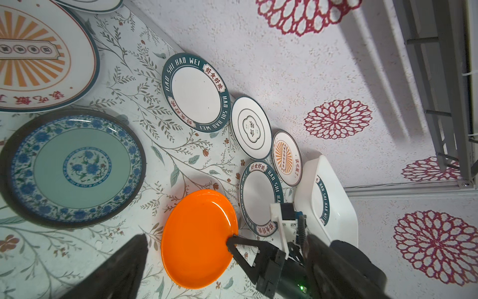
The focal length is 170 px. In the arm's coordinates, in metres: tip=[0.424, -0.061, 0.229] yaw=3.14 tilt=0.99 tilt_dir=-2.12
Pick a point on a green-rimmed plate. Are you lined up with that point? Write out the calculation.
Green-rimmed plate: pixel (73, 159)
Spot straight below the gripper: (132, 223)
Error right in the picture ≈ -0.087 m
Error up in the picture ≈ 0.081 m
Picture right, in the arm's axes = (cos(yaw), sin(yaw)) = (cos(3.14), sin(3.14)) = (-1.000, 0.002)
Picture up, in the arm's axes = (-sin(yaw), cos(yaw)) = (-0.002, -1.000)
Move = error right × picture right + error up × picture up = -0.087 × (-1.000, 0.002) + 0.081 × (-0.002, -1.000) = (0.087, -0.081) m
New position = tip + move = (0.424, -0.061) + (0.087, -0.081) = (0.511, -0.142) m
Length of the move = √(0.087² + (-0.081)²) = 0.119 m
Lined up (within 0.02 m)? 0.119 ≥ 0.02, so no
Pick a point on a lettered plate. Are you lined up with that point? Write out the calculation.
Lettered plate: pixel (196, 94)
Spot straight below the gripper: (132, 223)
Error right in the picture ≈ 0.096 m
Error up in the picture ≈ 0.260 m
Picture right, in the arm's axes = (cos(yaw), sin(yaw)) = (cos(3.14), sin(3.14)) = (-1.000, 0.002)
Picture up, in the arm's axes = (-sin(yaw), cos(yaw)) = (-0.002, -1.000)
Move = error right × picture right + error up × picture up = 0.096 × (-1.000, 0.002) + 0.260 × (-0.002, -1.000) = (-0.097, -0.260) m
New position = tip + move = (0.424, -0.061) + (-0.097, -0.260) = (0.327, -0.321) m
Length of the move = √((-0.097)² + (-0.260)²) = 0.278 m
Lined up (within 0.02 m)? 0.278 ≥ 0.02, so no
